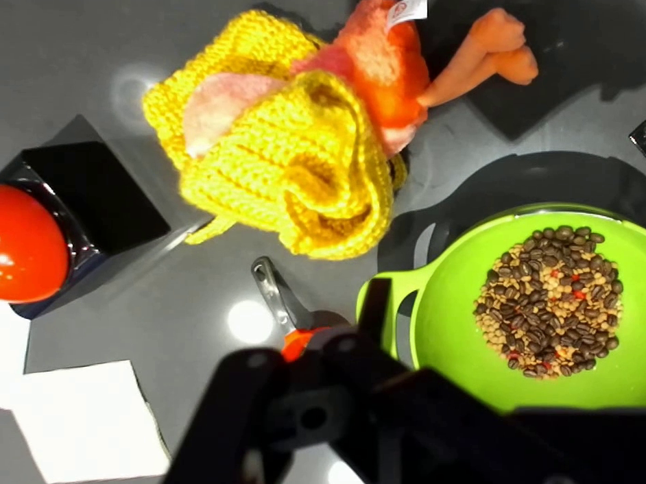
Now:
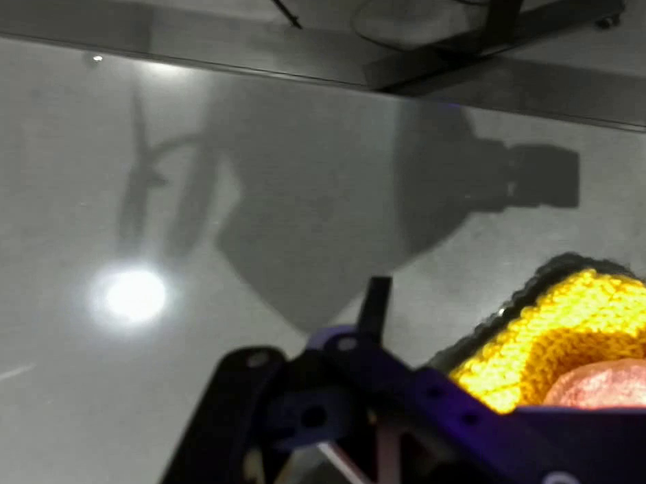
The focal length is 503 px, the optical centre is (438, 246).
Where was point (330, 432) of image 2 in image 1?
on the gripper
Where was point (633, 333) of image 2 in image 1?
[287, 64]
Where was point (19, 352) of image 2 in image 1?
out of view
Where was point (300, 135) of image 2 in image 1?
out of view
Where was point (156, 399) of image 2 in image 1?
out of view
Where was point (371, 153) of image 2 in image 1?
out of view
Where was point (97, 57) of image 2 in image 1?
out of view
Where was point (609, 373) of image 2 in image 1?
[226, 74]
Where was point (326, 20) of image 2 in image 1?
out of view
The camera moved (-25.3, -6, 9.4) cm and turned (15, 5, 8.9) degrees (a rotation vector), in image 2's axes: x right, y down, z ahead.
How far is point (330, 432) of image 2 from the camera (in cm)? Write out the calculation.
In image 1: it moves with the camera, so can't triangulate
Estimated depth ~ 11.5 cm
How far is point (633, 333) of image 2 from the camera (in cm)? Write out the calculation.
In image 1: (287, 64)
Lens distortion: small
Without the rotation = (287, 64) rotated by (-15, -5, -8.9) degrees = (231, 227)
Parallax in x = 231 - 633 = -402 px
Pixels from centre = 231 - 438 = -207 px
Depth = (focal length * move right - pixels from centre * move ahead) / parallax = (503 * (-25.3) - (-207) * 9.4) / (-402) = (-12725.9 - (-1945.8)) / (-402) = -10780.1 / (-402) = 26.8 cm
